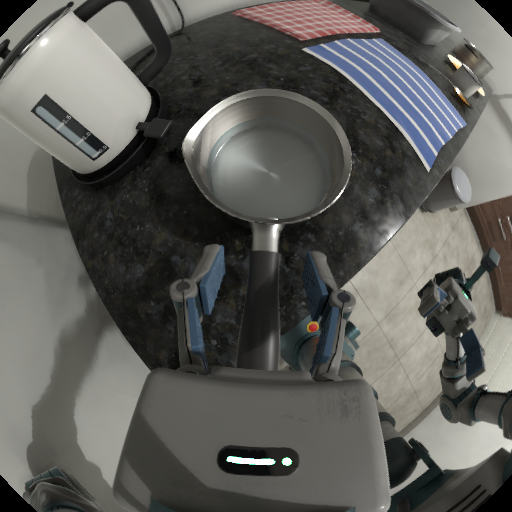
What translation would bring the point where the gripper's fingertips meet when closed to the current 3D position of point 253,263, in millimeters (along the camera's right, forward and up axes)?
(-7, 12, 5)

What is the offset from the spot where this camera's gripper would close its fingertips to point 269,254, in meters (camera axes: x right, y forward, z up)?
(0.004, 0.012, 0.012)

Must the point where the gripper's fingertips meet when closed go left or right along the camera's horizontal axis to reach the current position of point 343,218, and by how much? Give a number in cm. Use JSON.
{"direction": "right", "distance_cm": 9.4}

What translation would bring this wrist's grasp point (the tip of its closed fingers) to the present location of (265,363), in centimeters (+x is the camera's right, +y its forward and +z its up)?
(0.1, -1.2, -6.2)

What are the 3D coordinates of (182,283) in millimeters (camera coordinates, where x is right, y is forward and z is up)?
(-39, 101, -14)

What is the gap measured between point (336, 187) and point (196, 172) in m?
0.12

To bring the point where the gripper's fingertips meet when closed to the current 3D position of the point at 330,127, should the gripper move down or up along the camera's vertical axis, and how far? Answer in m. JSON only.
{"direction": "up", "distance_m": 0.131}

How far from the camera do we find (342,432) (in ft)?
0.11

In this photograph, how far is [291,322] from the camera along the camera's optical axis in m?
0.21

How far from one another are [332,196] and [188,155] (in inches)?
4.85

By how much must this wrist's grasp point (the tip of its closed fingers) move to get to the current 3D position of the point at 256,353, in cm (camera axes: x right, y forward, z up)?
(-0.5, -1.0, -5.5)

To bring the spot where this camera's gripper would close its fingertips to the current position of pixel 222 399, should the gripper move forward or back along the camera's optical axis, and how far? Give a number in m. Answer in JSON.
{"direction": "back", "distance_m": 0.092}

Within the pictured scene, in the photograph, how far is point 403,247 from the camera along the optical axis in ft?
3.65

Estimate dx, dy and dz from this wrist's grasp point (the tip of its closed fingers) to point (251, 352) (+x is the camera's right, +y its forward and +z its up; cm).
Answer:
(-0.8, -0.9, -5.4)

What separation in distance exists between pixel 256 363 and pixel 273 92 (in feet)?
0.76

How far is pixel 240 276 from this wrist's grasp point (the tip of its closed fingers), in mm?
82

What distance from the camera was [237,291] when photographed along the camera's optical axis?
0.21 metres

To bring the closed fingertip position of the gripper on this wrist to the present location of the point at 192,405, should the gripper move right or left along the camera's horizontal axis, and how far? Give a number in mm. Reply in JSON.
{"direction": "left", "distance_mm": 22}

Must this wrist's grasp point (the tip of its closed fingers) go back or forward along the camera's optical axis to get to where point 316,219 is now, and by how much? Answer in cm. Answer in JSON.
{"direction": "forward", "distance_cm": 7.9}

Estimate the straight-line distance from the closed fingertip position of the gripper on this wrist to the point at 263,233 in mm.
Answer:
34
